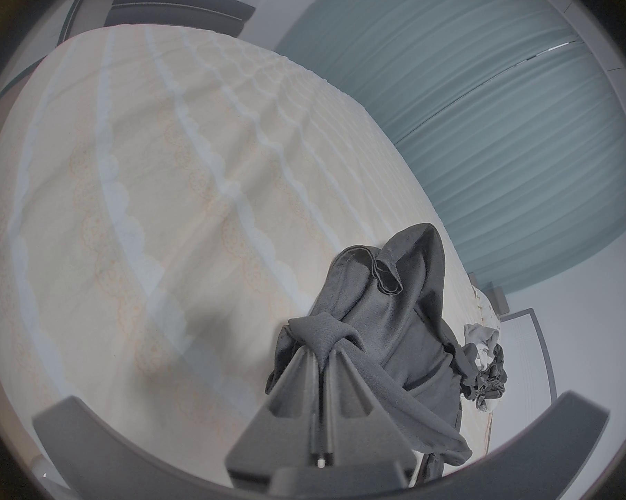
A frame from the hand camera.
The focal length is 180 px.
Prompt: Can you estimate how far the point at x=274, y=310 is from the point at x=194, y=400? I need it in m. A rough figure will do. Digits only.
Response: 0.07

Prompt: What's the camera's distance to the point at x=250, y=167? I need it in m. A rough figure will do. Digits only.
Response: 0.14

Prompt: Is the point at x=274, y=310 nearer the camera than the point at x=285, y=141 is? (Y/N)
Response: Y

